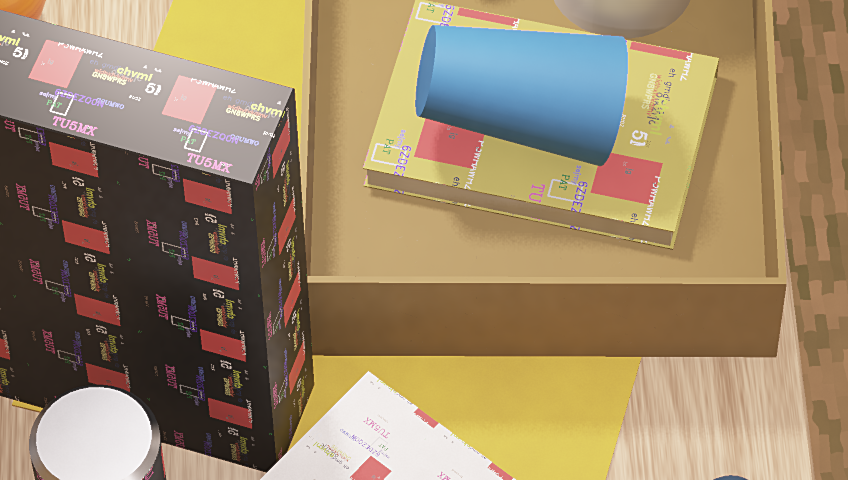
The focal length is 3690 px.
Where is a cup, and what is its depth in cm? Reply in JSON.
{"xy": [526, 87], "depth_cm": 200.2}
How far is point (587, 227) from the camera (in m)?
2.058
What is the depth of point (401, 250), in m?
2.054
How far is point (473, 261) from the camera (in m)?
2.049
